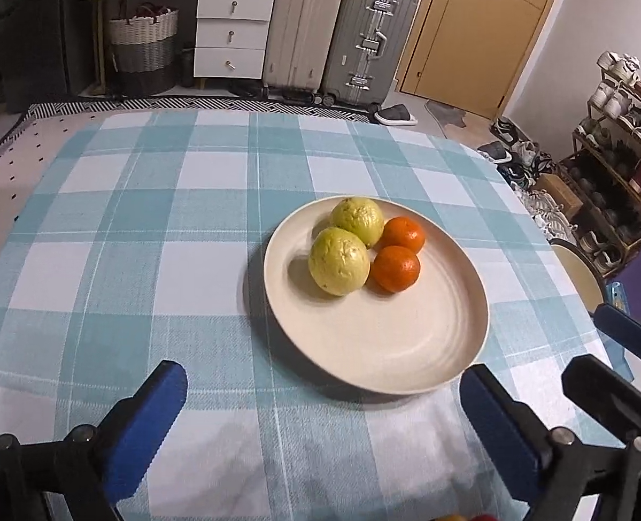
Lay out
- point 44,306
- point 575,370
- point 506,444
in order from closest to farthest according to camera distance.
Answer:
point 506,444
point 575,370
point 44,306

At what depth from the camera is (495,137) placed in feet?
6.13

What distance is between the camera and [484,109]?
2066 millimetres

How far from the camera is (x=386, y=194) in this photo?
37.5cm

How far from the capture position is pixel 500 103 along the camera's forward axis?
2.01 m

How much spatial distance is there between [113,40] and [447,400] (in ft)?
5.92

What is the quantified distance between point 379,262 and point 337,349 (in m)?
0.08

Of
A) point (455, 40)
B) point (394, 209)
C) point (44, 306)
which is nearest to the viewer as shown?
point (44, 306)

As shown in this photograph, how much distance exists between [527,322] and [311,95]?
1503mm

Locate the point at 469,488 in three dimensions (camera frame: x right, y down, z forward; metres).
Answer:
(0.109, 0.166, 0.179)

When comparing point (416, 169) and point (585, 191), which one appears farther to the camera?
point (585, 191)

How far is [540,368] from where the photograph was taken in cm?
26.0

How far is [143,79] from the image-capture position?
48.91 inches

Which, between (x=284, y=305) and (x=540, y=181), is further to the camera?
(x=540, y=181)

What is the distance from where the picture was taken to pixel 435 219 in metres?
0.36

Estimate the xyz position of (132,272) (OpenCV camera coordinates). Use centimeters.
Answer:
(-15.5, 0.9, 23.9)

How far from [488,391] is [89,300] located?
0.27 m

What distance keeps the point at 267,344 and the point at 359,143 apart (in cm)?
32.5

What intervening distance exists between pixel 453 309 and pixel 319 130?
30.8 centimetres

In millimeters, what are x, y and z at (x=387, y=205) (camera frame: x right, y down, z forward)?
(66, -55, 317)

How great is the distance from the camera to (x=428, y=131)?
1.59m

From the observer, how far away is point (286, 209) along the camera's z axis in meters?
0.32
